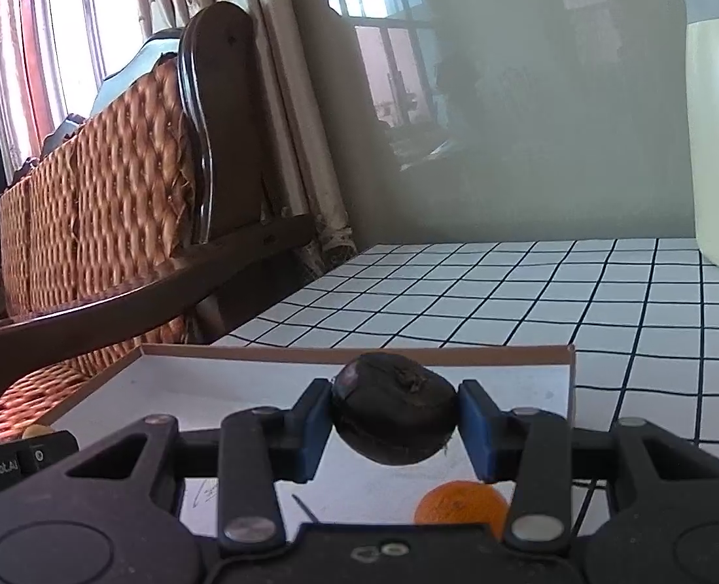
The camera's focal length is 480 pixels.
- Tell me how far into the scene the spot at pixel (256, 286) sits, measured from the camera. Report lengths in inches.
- It's roughly 25.3 inches from the lens.
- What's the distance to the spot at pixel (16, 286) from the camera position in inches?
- The spot at pixel (16, 286) sits about 54.3 inches away.
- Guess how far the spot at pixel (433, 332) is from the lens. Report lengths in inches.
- About 15.4 inches from the camera.
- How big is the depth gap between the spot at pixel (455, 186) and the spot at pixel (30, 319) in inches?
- It's 8.6 inches farther away.
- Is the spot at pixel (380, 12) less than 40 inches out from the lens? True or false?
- True
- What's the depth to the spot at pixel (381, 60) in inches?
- 23.9 inches from the camera.
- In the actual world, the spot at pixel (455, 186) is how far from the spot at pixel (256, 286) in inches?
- They're about 11.5 inches apart.
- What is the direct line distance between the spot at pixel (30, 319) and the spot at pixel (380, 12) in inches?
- Roughly 22.0 inches in a straight line.
